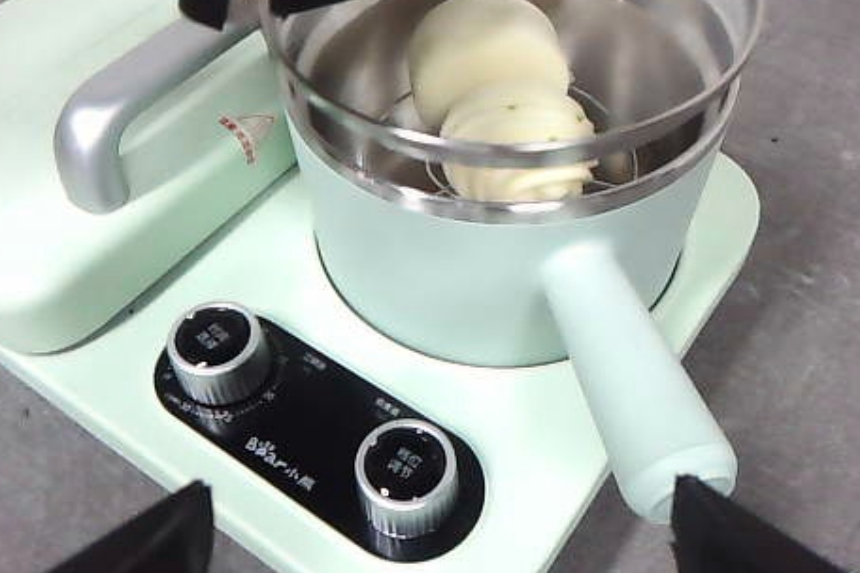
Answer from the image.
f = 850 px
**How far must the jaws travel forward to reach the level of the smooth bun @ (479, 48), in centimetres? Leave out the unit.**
22.6

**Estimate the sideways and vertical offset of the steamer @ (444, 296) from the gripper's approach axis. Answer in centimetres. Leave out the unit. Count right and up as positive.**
0.1, -2.9

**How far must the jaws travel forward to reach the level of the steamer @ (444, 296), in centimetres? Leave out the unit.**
16.2

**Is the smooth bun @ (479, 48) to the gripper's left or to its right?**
right

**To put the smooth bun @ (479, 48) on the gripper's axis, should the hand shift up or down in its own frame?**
up

